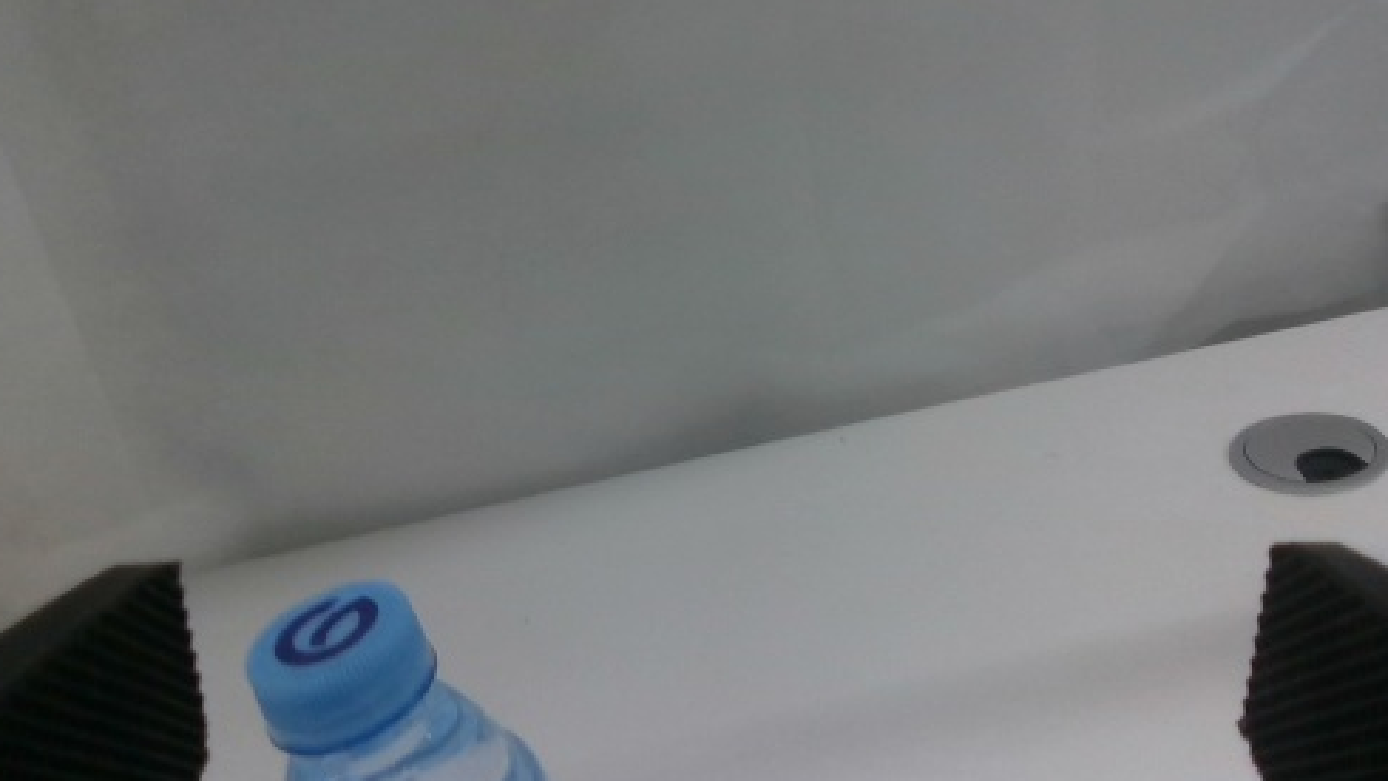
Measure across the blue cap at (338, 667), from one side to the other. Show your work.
Real size ≈ 2.7 cm
Edges: (306, 604), (370, 731)
Size in pixels = √((370 - 306)² + (731 - 604)²) = 142 px
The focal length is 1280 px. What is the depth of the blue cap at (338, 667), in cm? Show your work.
Distance = focal length × real size / size in pixels = 1280 × 2.7 / 142 = 24.3 cm
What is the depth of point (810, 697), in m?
0.425
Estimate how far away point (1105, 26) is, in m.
0.550
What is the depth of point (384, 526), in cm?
61.5
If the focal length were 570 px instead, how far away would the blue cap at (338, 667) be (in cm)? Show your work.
Distance = focal length × real size / size in pixels = 570 × 2.7 / 142 = 10.8 cm
